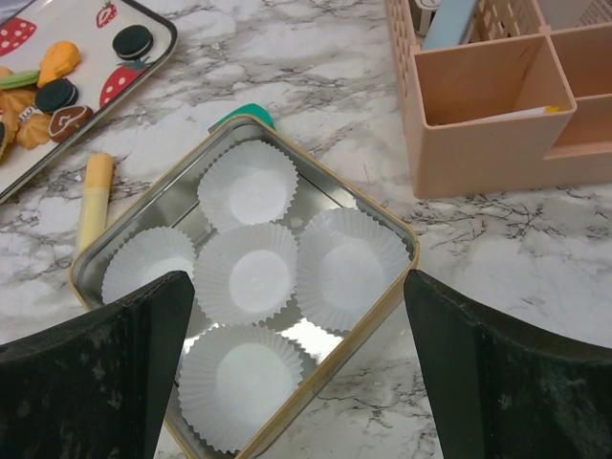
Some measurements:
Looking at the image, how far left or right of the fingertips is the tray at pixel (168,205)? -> Left 10.7 centimetres.
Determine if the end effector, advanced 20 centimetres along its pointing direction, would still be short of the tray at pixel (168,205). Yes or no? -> No.
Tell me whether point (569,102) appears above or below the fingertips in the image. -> Above.
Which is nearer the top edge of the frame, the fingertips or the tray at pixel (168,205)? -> The tray at pixel (168,205).
